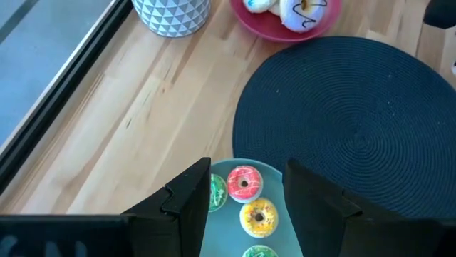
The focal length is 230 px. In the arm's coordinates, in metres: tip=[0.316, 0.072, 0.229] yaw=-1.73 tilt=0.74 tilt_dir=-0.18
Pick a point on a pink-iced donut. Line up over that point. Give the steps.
Pink-iced donut: pixel (244, 180)
Where the gripper would land: (234, 207)
Offset right in the picture ≈ 0.013 m
Offset up in the picture ≈ 0.032 m
Picture right, in the arm's axes = (cos(yaw), sin(yaw)) = (cos(-1.73), sin(-1.73)) = (-0.159, -0.987)
Picture up, in the arm's axes = (-sin(yaw), cos(yaw)) = (0.987, -0.159)
Move = offset right × picture right + offset up × picture up = 0.013 × (-0.159, -0.987) + 0.032 × (0.987, -0.159) = (0.030, -0.018) m
Target = tip + move = (0.316, 0.072) + (0.030, -0.018) = (0.346, 0.054) m
Distance to move = √(0.030² + (-0.018)²) = 0.035 m
Already lined up (within 0.02 m)? 0.035 ≥ 0.02, so no
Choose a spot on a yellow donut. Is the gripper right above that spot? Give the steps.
Yellow donut: pixel (258, 215)
Where the gripper would land: (234, 207)
Offset right in the picture ≈ 0.032 m
Offset up in the picture ≈ -0.011 m
Picture right, in the arm's axes = (cos(yaw), sin(yaw)) = (cos(-1.73), sin(-1.73)) = (-0.159, -0.987)
Picture up, in the arm's axes = (-sin(yaw), cos(yaw)) = (0.987, -0.159)
Move = offset right × picture right + offset up × picture up = 0.032 × (-0.159, -0.987) + (-0.011) × (0.987, -0.159) = (-0.016, -0.030) m
Target = tip + move = (0.316, 0.072) + (-0.016, -0.030) = (0.300, 0.042) m
Distance to move = √((-0.016)² + (-0.030)²) = 0.034 m
Lined up (within 0.02 m)? 0.034 ≥ 0.02, so no
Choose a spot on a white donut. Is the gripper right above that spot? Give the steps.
White donut: pixel (301, 20)
Where the gripper would land: (234, 207)
Offset right in the picture ≈ 0.117 m
Offset up in the picture ≈ 0.302 m
Picture right, in the arm's axes = (cos(yaw), sin(yaw)) = (cos(-1.73), sin(-1.73)) = (-0.159, -0.987)
Picture up, in the arm's axes = (-sin(yaw), cos(yaw)) = (0.987, -0.159)
Move = offset right × picture right + offset up × picture up = 0.117 × (-0.159, -0.987) + 0.302 × (0.987, -0.159) = (0.279, -0.163) m
Target = tip + move = (0.316, 0.072) + (0.279, -0.163) = (0.595, -0.091) m
Distance to move = √(0.279² + (-0.163)²) = 0.323 m
Lined up (within 0.02 m)? 0.323 ≥ 0.02, so no
